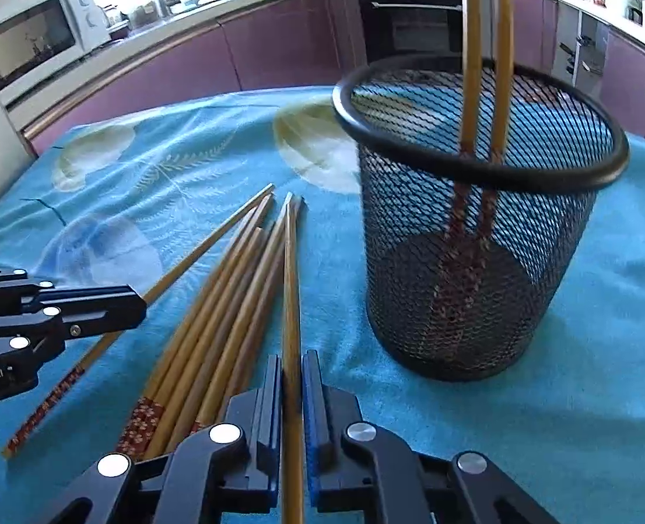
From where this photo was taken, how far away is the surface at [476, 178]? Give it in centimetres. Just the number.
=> 6.4
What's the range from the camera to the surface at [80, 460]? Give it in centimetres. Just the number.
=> 11.8
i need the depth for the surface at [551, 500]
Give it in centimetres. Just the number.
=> 8.9
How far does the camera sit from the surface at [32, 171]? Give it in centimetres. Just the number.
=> 36.1
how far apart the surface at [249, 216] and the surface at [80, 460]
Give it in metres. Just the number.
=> 0.164
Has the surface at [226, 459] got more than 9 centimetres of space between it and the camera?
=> No.
